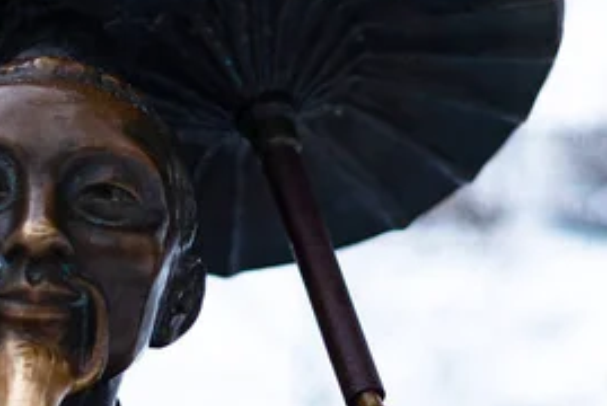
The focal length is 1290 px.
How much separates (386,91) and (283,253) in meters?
0.39

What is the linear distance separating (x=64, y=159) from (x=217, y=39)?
421 mm

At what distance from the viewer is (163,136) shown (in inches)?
69.3

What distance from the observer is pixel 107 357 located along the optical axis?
1.60 metres

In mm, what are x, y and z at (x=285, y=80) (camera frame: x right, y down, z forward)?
(-27, -188, 1991)

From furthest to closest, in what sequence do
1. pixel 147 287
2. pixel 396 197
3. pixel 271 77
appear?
pixel 396 197
pixel 271 77
pixel 147 287

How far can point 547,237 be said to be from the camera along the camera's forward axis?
1958 cm

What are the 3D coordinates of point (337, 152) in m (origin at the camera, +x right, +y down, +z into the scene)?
(0.06, -0.09, 2.28)

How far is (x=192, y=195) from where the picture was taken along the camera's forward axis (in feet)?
5.98

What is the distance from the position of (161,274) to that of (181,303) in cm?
17

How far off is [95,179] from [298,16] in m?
0.49

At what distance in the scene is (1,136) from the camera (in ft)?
5.24

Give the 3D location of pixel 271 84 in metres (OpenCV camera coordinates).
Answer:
(-0.05, -0.18, 1.98)

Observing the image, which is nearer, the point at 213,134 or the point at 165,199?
the point at 165,199

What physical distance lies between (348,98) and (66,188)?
69 centimetres

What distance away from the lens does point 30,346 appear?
1503 millimetres

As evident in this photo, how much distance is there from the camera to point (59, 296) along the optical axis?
152 cm

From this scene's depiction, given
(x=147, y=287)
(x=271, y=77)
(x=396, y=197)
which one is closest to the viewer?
(x=147, y=287)

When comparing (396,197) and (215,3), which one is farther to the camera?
(396,197)

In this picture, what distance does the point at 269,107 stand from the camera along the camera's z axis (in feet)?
6.50

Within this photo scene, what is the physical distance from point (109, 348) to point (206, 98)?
553 mm

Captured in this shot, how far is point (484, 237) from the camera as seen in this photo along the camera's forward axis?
421 inches
